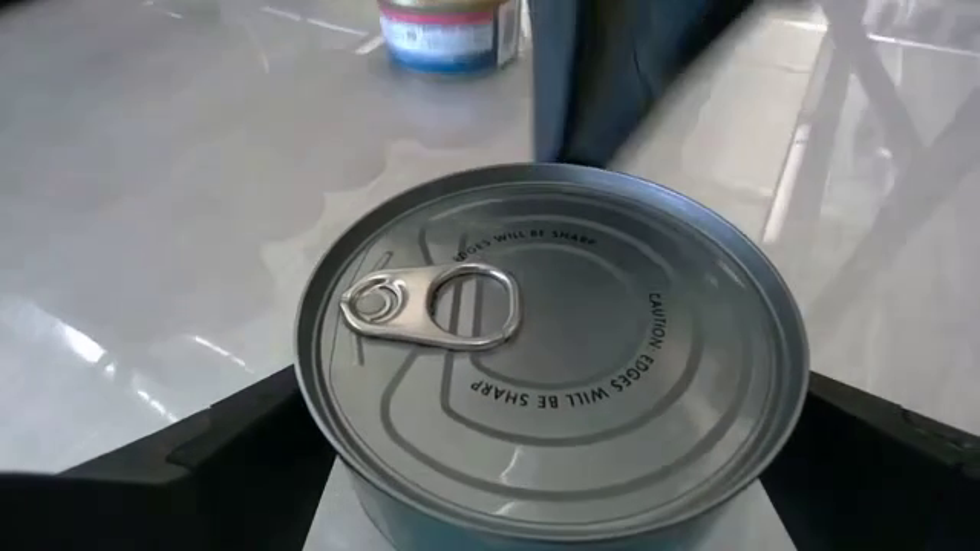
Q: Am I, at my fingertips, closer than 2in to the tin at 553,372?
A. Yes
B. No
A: A
